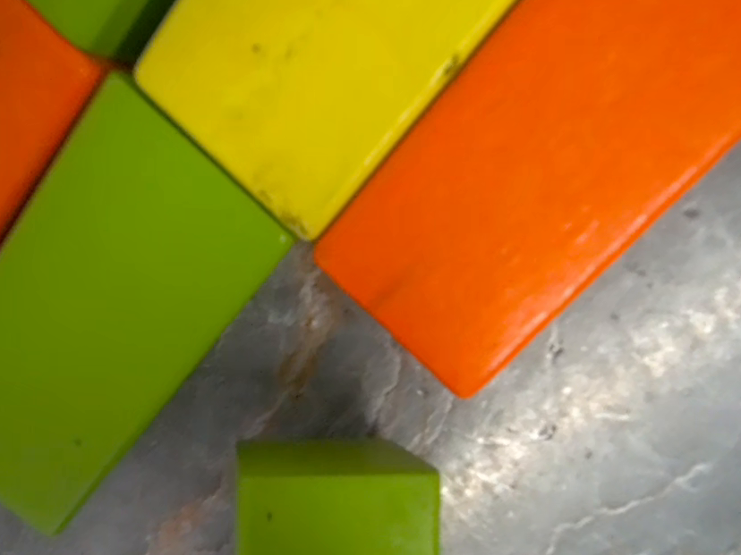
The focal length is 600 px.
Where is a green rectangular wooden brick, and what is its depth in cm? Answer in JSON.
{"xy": [137, 255], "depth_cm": 8.0}
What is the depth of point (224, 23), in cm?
7.0
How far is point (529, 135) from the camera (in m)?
0.072
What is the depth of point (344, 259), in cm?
7.9
